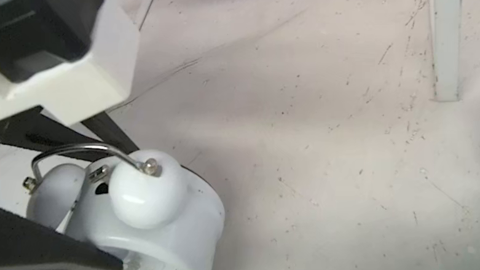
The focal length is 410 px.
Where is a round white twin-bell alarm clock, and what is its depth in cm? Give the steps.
Location: (136, 205)
Endpoints: (28, 204), (215, 248)
Size in the image = √((215 - 28)² + (248 - 204)²) = 192 px
Real size ≈ 9.4 cm
Depth = focal length × real size / size in the image = 410 × 9.4 / 192 = 20.1 cm
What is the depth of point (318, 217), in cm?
25.0
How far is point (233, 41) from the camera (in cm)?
36.8
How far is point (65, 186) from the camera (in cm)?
20.6
